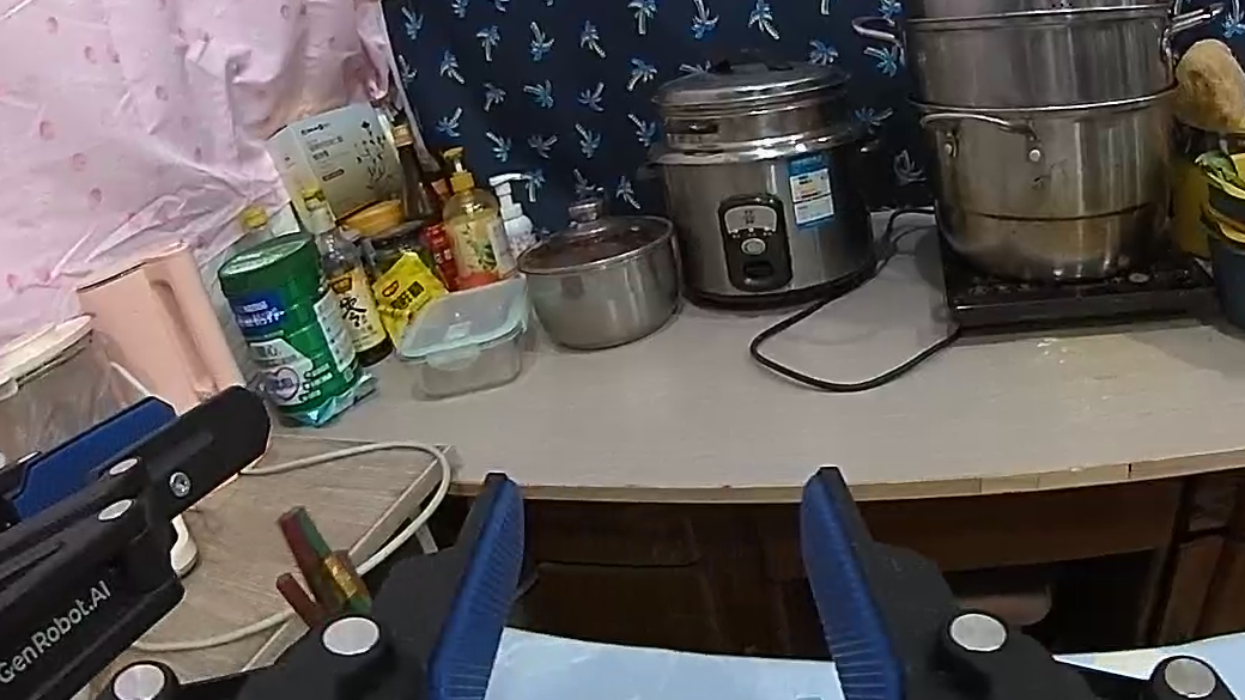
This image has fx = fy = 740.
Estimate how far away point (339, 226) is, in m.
1.03
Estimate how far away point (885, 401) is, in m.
0.62
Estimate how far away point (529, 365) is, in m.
0.86
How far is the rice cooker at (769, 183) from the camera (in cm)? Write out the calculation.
Actual size ≈ 22.2 cm
Endpoints: (665, 193), (858, 175)
Size in pixels = √((858 - 665)² + (193 - 175)²) = 194 px
Distance from the camera = focal length · actual size / size in pixels = 740 · 22.2 / 194 = 84.7 cm
